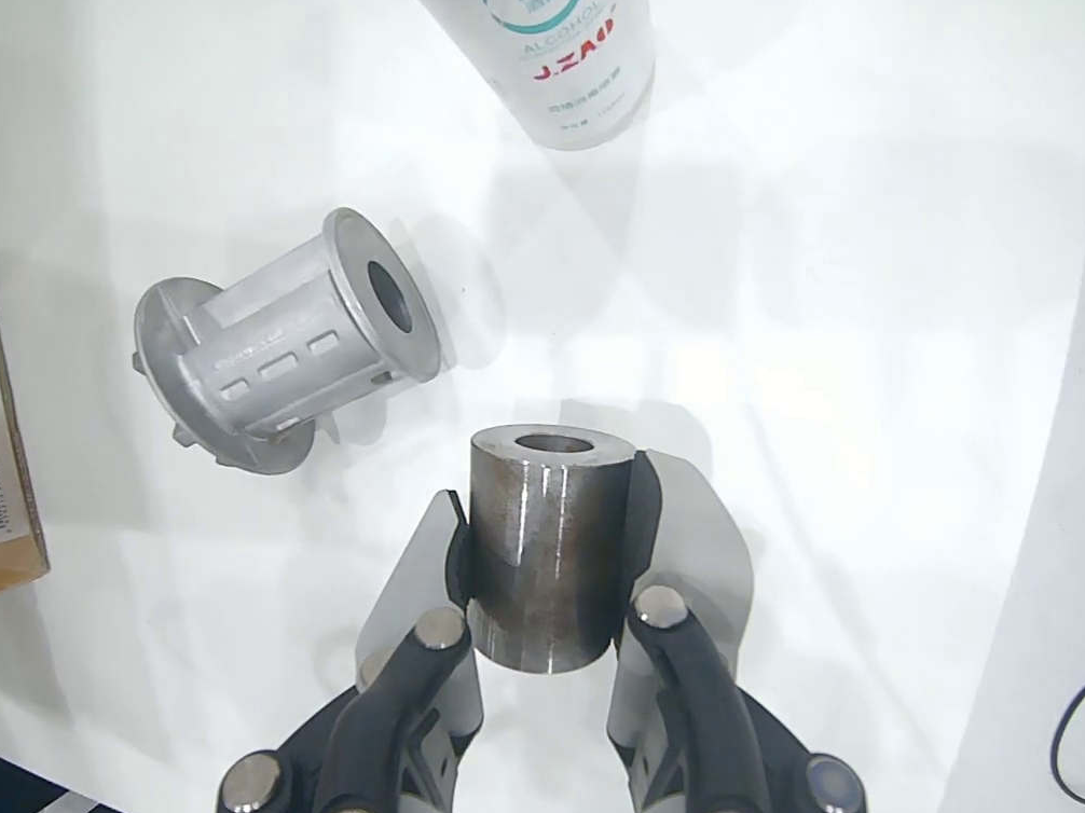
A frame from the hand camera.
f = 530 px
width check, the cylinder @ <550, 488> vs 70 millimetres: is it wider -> no
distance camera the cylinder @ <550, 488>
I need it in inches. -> That's 4.1 inches.
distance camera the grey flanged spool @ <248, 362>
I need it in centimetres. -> Approximately 12.6 centimetres.
